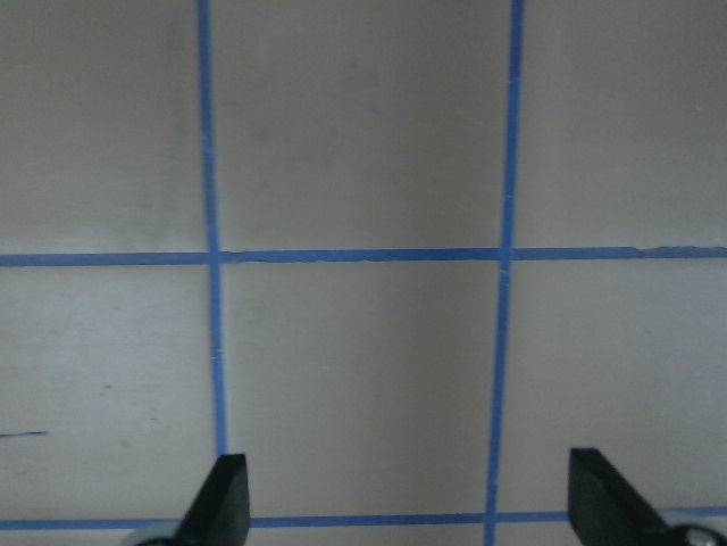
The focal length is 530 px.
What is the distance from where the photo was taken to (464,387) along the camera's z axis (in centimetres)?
45.4

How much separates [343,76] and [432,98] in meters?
0.070

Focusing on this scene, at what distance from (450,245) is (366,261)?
0.229 ft

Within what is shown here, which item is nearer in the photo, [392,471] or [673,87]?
[673,87]

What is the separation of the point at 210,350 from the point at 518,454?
0.282 metres

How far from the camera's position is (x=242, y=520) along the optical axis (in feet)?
0.456

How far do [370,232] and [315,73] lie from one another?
0.425 ft

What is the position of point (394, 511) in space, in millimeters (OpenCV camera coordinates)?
(26, 214, 474)

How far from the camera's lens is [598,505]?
127 millimetres

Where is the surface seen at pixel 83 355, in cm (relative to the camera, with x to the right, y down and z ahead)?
(-23.6, 6.9, 44.2)

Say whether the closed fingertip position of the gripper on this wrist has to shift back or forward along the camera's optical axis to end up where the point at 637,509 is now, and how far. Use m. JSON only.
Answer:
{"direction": "back", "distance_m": 0.047}

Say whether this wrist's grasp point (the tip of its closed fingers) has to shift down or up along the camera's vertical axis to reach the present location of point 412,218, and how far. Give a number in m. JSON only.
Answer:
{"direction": "up", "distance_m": 0.101}

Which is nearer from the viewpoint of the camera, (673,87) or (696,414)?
(673,87)

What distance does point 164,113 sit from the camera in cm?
40.8

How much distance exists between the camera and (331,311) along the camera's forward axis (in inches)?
17.29

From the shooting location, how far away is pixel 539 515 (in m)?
0.478

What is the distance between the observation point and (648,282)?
0.440 m

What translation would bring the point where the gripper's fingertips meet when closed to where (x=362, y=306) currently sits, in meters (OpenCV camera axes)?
(-0.014, -0.030, 0.279)

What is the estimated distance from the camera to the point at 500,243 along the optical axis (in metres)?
0.431

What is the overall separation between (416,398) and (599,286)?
0.180 meters

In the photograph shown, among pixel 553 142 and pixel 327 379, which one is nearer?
pixel 553 142

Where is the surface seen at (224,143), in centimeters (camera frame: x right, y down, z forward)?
(-11.1, -10.1, 41.3)

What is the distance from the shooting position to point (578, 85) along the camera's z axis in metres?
0.410

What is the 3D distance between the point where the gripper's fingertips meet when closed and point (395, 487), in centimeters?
33.7

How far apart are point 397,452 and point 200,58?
1.181 ft
